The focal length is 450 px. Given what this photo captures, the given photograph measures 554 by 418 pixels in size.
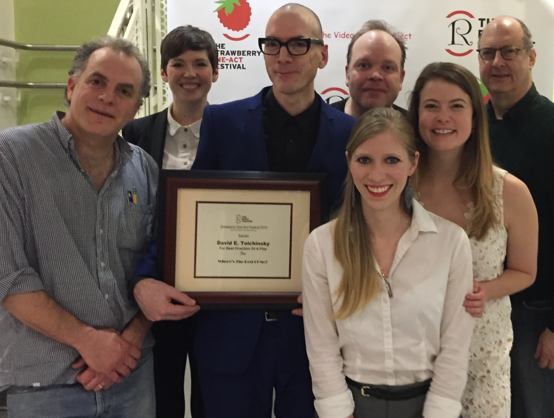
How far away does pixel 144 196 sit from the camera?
5.09ft

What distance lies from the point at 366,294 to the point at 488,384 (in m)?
0.58

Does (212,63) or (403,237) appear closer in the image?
(403,237)

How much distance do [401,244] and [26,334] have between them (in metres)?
1.13

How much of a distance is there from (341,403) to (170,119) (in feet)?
5.14

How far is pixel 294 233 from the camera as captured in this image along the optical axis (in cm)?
143

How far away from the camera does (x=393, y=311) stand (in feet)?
4.27

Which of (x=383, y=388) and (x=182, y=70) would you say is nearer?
(x=383, y=388)

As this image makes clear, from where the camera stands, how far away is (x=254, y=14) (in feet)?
9.88

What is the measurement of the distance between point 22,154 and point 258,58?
6.62 feet

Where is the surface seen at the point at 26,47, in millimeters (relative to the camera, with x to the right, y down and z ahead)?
(-2682, -1729, 4921)

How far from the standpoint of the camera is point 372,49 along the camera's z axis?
7.20 ft

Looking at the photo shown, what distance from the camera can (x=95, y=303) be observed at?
1378 millimetres

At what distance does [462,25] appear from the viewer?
305cm

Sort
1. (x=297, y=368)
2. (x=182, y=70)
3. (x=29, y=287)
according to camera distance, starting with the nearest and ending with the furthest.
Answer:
(x=29, y=287), (x=297, y=368), (x=182, y=70)

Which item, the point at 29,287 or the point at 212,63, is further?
the point at 212,63

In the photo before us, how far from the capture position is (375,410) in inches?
51.6

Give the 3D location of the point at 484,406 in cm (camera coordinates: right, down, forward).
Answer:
(68, 64, 146)

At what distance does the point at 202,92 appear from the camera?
2.22 meters

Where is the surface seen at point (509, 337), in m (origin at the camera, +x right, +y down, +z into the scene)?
(0.79, 0.44, 1.52)

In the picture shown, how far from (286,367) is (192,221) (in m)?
0.57

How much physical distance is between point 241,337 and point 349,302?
1.31 ft

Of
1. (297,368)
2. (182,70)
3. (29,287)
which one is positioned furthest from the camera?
(182,70)
